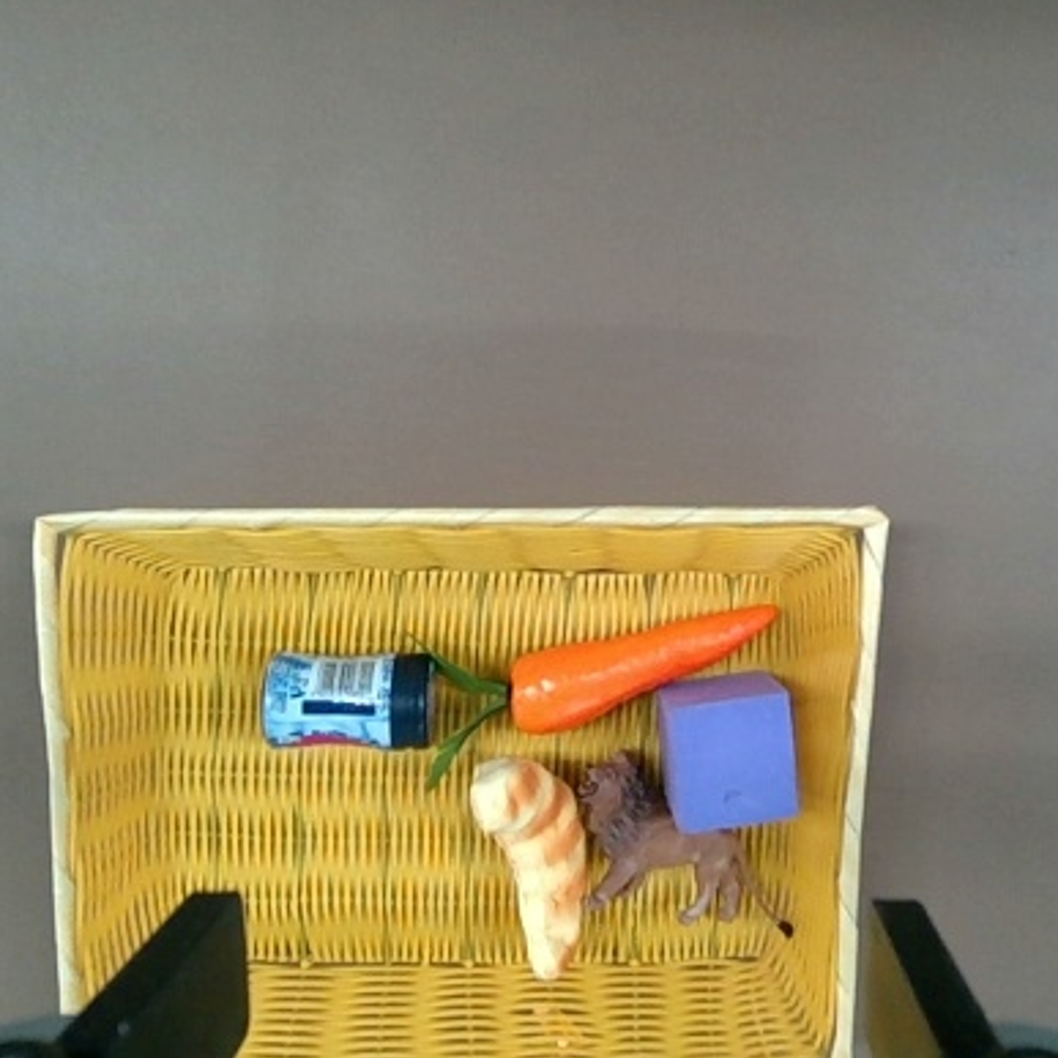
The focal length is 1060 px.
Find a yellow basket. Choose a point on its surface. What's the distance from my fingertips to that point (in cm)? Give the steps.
Where the fingertips would meet: at (568, 922), depth ≈ 16.4 cm
Yellow basket: at (392, 985), depth ≈ 55.8 cm
Forward = object depth - fingertip depth = 55.8 - 16.4 = 39.4 cm
Right of the fingertips ≈ -11.9 cm
Down from the fingertips ≈ 17.8 cm
Straight-line distance = sqrt(forward^2 + right^2 + down^2) = sqrt(39.4^2 + (-11.9)^2 + 17.8^2) = 44.8 cm
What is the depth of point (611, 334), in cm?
53.4
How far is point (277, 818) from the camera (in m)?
0.554
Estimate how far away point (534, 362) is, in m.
0.533
